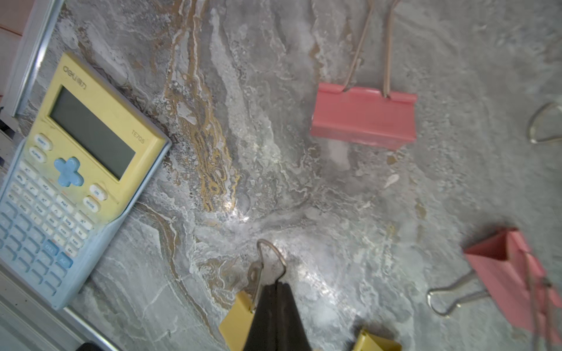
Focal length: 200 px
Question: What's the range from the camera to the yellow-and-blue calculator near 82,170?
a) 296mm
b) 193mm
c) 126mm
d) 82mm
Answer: c)

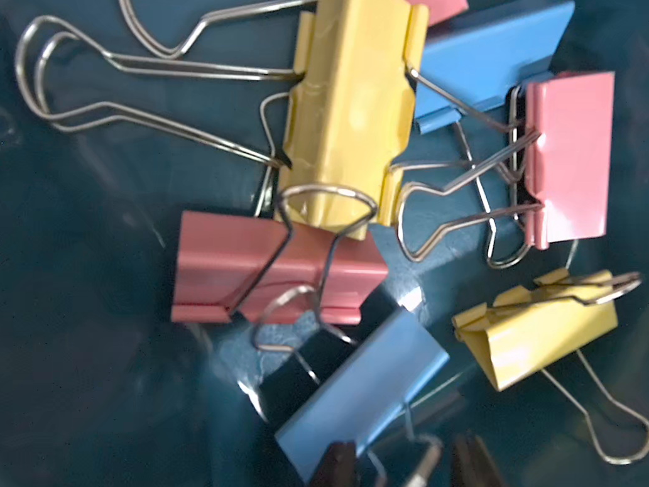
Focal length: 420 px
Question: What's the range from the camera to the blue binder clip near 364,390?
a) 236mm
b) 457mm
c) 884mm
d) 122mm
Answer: d)

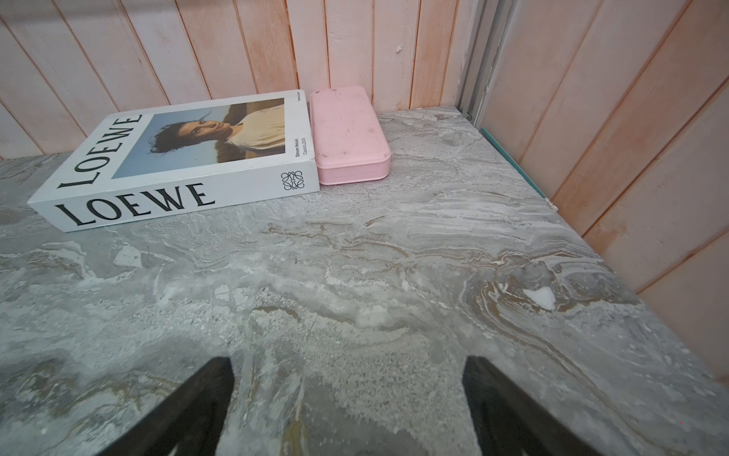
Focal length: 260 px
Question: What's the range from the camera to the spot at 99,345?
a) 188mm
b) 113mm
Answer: a)

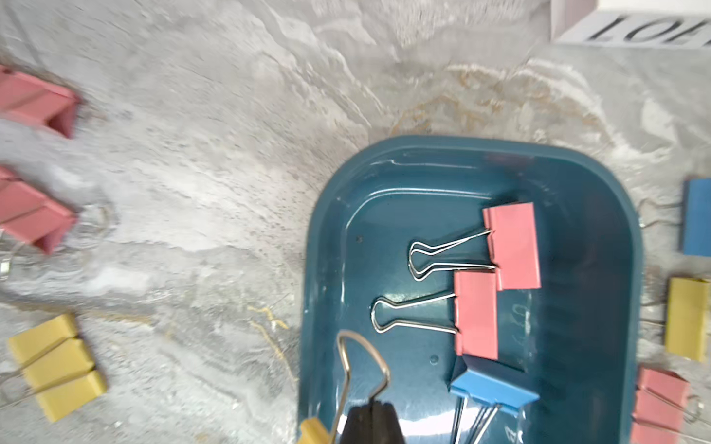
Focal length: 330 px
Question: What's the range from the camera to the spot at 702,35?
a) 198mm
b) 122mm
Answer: a)

